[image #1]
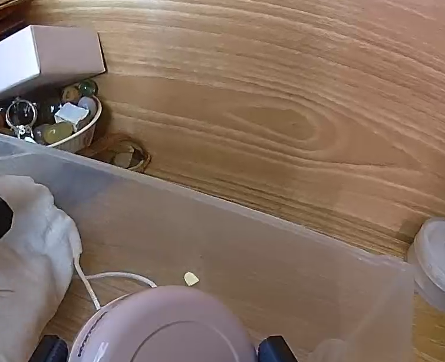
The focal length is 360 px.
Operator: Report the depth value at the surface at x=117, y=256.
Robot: Close to 19.2 cm.
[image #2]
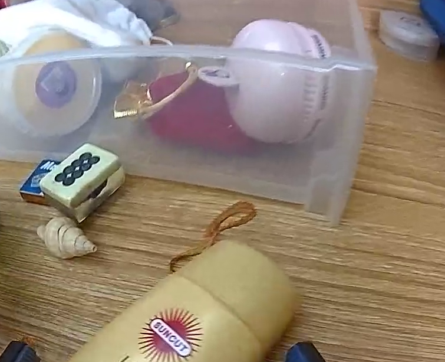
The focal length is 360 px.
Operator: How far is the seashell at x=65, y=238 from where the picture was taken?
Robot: Its depth is about 14.5 cm.
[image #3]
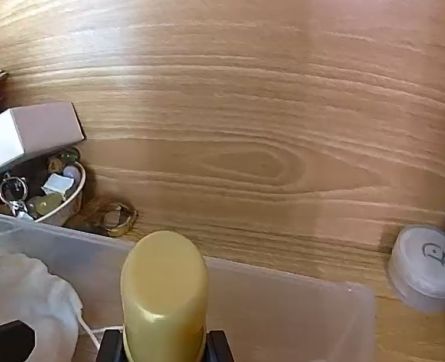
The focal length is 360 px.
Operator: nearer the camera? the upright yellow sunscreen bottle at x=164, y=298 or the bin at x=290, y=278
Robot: The upright yellow sunscreen bottle, I think.
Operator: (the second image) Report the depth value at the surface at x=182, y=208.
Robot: That's 17.3 cm.
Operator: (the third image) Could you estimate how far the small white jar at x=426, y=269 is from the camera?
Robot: 22.7 cm from the camera.
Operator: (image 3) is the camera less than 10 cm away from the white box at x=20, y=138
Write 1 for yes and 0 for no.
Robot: 0
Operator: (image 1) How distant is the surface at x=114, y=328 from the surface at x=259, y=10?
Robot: About 20.3 cm, straight-line.
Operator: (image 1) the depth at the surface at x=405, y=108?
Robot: I'd say 21.8 cm.
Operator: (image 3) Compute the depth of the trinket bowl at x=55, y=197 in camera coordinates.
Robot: It's roughly 24.1 cm from the lens.
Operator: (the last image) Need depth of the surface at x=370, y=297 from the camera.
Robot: The surface at x=370, y=297 sits about 14.3 cm away.
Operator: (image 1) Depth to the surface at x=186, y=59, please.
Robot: It's 24.6 cm away.
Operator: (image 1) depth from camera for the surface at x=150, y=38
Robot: Somewhere near 24.4 cm.
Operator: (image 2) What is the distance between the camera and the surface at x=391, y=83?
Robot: Roughly 26.7 cm.
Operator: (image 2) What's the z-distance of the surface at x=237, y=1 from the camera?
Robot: 25.3 cm, roughly.
